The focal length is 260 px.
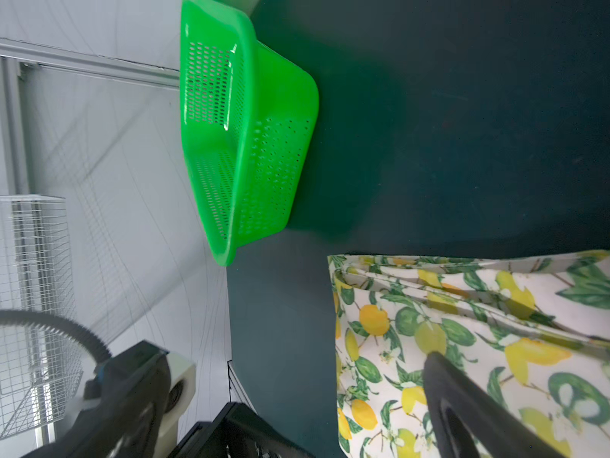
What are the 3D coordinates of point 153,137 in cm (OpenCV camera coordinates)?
(-38.0, -21.4, 62.0)

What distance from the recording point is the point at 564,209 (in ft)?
0.432

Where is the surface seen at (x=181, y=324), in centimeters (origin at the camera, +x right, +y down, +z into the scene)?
(-33.9, 24.4, 69.3)

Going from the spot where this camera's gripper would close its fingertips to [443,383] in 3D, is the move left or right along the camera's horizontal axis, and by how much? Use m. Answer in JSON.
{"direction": "right", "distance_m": 0.046}

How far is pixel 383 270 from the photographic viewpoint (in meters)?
0.213

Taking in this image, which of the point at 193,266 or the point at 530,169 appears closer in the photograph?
the point at 530,169

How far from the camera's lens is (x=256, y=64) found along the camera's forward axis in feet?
0.647

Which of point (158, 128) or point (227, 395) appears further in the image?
point (227, 395)

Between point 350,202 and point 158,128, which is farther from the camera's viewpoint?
point 158,128

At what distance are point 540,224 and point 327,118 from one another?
199mm

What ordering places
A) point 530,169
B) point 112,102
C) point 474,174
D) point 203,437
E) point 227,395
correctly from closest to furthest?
point 530,169 → point 474,174 → point 203,437 → point 112,102 → point 227,395

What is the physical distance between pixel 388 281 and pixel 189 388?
16.0 cm

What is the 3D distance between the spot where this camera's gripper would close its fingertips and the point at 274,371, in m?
0.391

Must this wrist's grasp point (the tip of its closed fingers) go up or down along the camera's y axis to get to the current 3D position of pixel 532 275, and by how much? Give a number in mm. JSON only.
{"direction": "up", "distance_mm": 27}

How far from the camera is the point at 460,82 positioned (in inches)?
6.49

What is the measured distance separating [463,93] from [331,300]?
21.2 cm

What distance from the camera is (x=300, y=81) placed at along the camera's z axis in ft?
0.839

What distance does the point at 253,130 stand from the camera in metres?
0.216

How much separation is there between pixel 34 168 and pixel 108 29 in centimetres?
30.6

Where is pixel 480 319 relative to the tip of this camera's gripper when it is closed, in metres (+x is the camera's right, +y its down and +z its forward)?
(0.110, 0.002, 0.065)

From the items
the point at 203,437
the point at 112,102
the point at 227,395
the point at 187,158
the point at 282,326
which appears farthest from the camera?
the point at 227,395

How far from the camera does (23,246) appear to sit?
49.1cm

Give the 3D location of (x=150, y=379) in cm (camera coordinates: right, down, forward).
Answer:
(-5.3, 4.8, 8.6)

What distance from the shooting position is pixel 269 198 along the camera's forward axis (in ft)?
0.988

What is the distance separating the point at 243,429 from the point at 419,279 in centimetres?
17.9

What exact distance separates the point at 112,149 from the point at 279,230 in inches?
19.72

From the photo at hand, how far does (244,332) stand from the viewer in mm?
570
